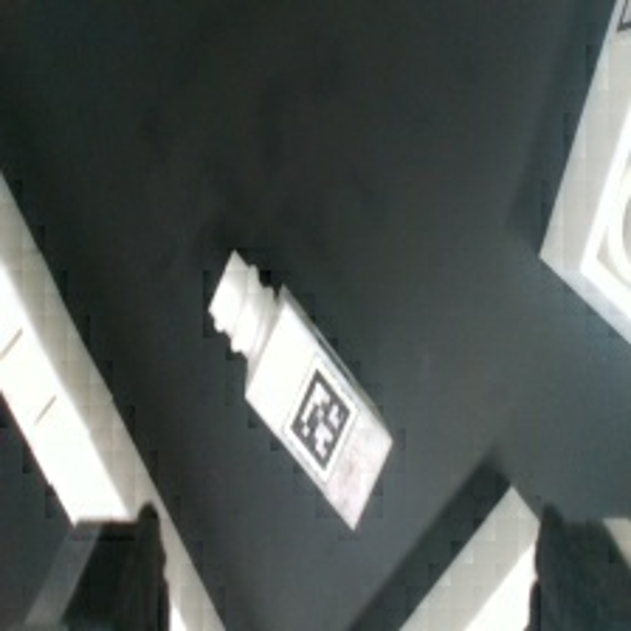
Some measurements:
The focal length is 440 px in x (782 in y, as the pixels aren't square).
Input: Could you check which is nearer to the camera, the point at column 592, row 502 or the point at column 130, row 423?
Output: The point at column 130, row 423.
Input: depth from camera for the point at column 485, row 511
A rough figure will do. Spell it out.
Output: Two hundred forty-six millimetres.
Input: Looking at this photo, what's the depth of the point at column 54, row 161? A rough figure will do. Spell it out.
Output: Two hundred one millimetres.
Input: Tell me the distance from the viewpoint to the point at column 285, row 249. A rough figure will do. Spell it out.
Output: Two hundred eighteen millimetres.
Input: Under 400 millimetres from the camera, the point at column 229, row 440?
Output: Yep.
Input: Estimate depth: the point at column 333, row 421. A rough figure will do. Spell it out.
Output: One hundred ninety-eight millimetres.
